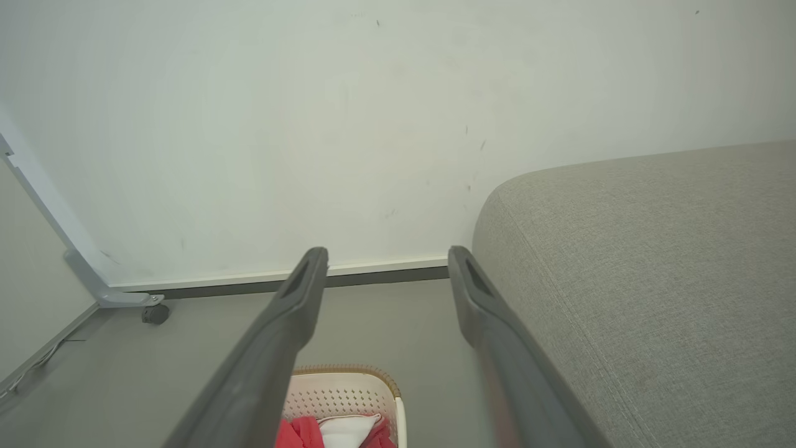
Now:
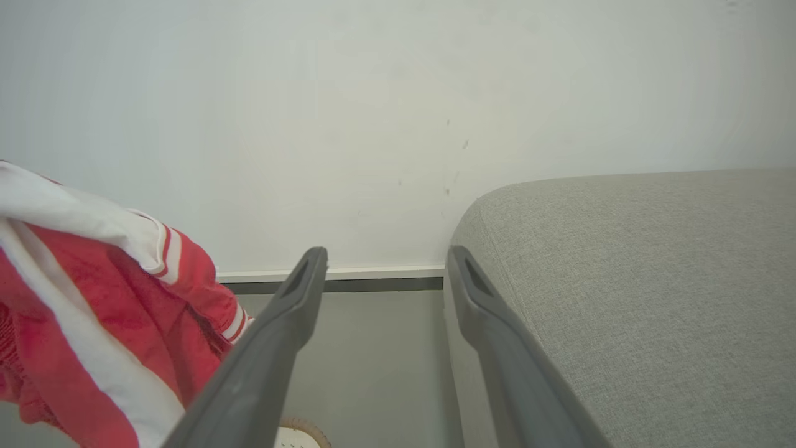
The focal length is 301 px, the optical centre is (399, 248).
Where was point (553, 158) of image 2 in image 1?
[556, 151]
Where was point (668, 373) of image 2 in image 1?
[632, 276]
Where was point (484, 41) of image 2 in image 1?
[490, 62]
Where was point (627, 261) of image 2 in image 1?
[607, 215]
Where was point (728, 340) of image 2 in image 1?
[676, 254]
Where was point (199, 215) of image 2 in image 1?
[261, 223]
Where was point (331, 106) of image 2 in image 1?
[369, 124]
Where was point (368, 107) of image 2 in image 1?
[399, 123]
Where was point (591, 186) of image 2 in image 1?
[585, 168]
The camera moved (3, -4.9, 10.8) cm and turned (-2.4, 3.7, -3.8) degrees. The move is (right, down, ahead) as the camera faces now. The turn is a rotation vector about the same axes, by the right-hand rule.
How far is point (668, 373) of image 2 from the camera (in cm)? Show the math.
Same point in image 1: (632, 276)
Lens distortion: too large to triangulate
Depth by eye ~ 17.6 cm
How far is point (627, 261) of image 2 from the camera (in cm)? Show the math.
Same point in image 1: (607, 215)
Lens distortion: small
Without the rotation = (607, 215) rotated by (2.4, -3.7, 3.8) degrees = (582, 217)
Shift in x = 582 - 627 = -45 px
Pixels from centre = 582 - 399 = 183 px
Depth = (focal length * move right - pixels from centre * move ahead) / shift = (301 * 3 - 183 * 10.8) / (-45) = (903 - 1976.4) / (-45) = -1073.4 / (-45) = 23.9 cm
